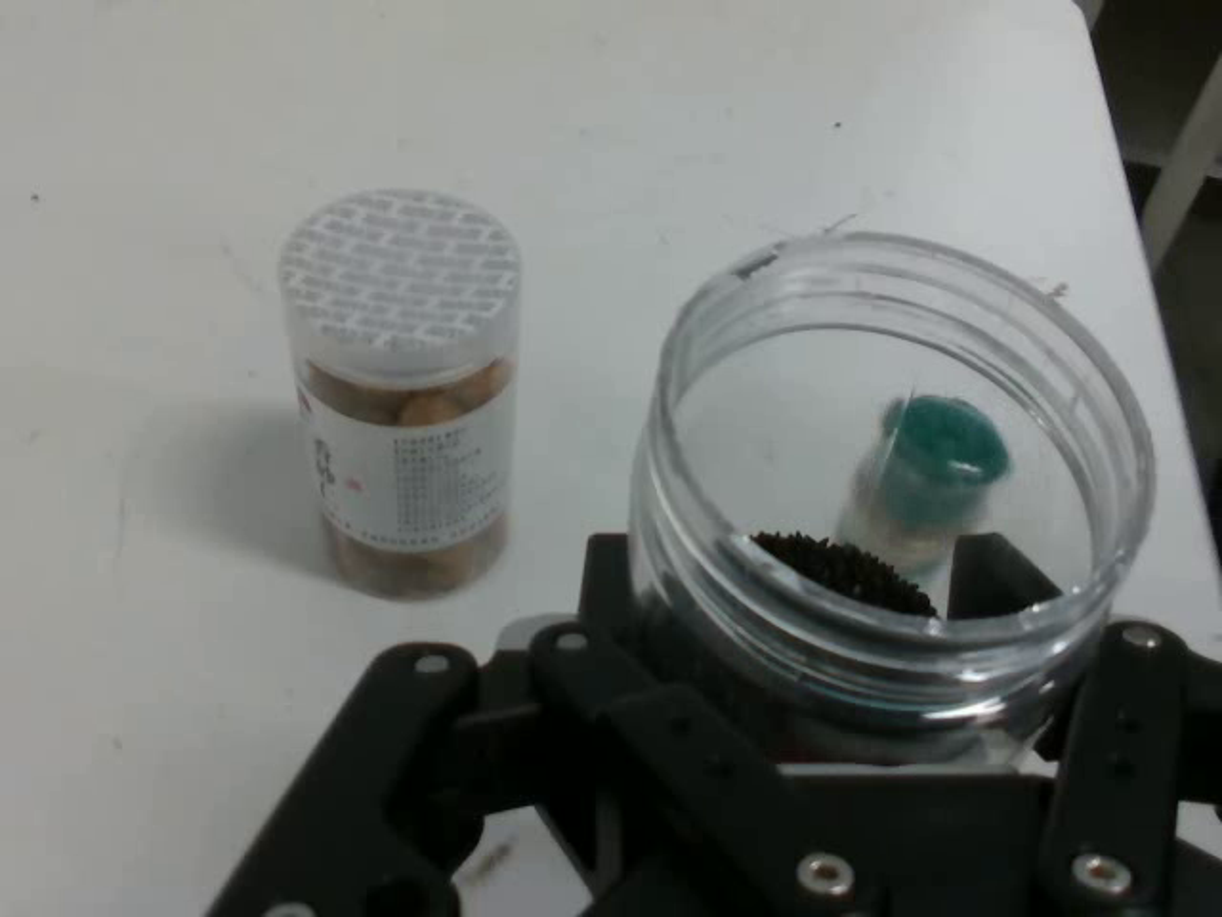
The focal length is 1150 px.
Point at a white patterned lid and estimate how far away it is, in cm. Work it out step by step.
Pixel: (401, 281)
Opposite edges: (281, 286), (518, 286)
Apparent size = 518 - 281 = 237 px
Physical size ≈ 6.1 cm
Depth = focal length * physical size / apparent size = 1150 * 6.1 / 237 = 29.6 cm
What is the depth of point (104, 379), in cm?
42.9
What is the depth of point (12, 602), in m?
0.369
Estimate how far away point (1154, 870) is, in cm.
9.7
